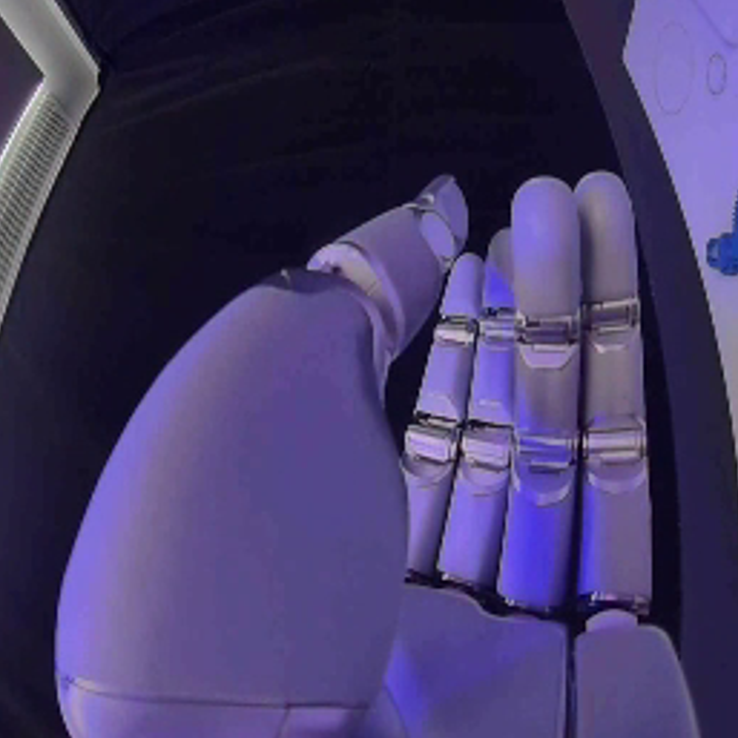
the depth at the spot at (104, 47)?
The camera is 130.8 cm from the spot at (104, 47).

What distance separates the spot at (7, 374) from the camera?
Somewhere near 96.8 cm.

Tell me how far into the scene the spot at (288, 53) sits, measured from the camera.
Looks like 98.5 cm.

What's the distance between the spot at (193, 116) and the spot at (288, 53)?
About 32.7 cm apart.

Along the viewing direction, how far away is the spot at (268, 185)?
Its depth is about 87.1 cm.

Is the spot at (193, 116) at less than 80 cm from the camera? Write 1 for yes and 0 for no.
0

